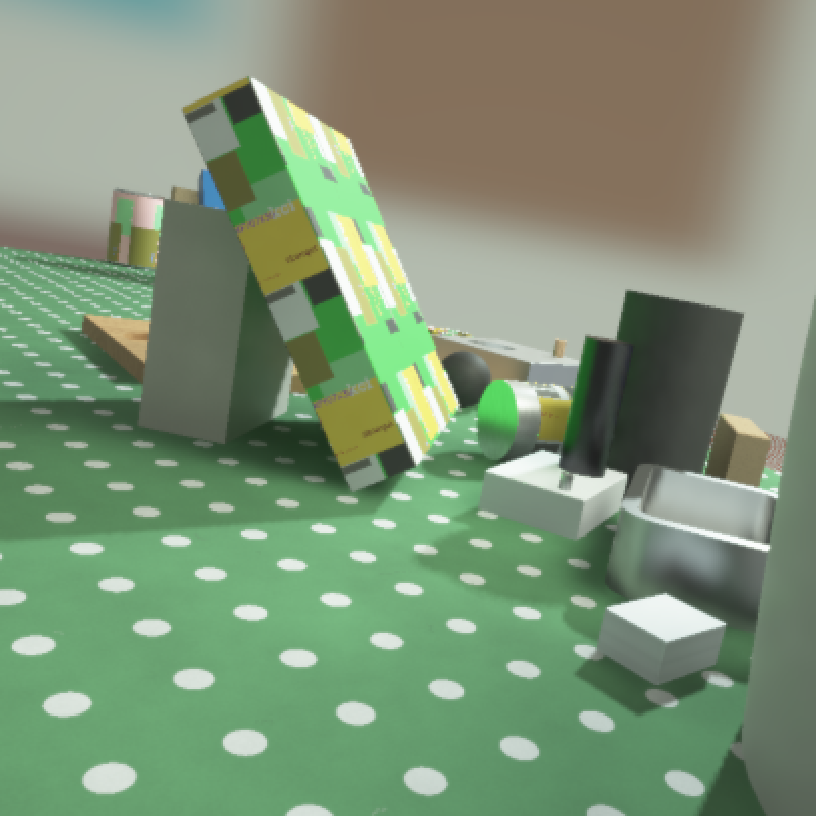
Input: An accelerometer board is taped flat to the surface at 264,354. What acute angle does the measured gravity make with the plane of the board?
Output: 0 degrees
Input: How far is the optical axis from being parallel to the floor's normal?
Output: 79 degrees
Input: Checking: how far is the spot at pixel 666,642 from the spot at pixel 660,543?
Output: 7cm
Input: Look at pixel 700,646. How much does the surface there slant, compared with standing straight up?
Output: 0 degrees
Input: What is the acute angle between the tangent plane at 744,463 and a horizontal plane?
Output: 90 degrees
